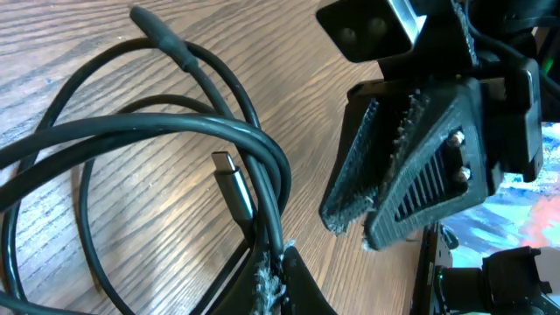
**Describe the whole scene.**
Dark cables loop across a light brown wood-grain surface, with a metal-tipped connector among them. A black gripper with ridged, worn-looking fingers comes in from the right. Behind it at the right edge is a blurry, brightly coloured area of blue, pink and white, along with some dark objects.

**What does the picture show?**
A black robotic gripper is beside a tangle of dark cables on a wooden surface.

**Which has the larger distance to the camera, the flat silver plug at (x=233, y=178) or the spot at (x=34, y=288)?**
The spot at (x=34, y=288)

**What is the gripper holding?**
Nothing that can be seen.

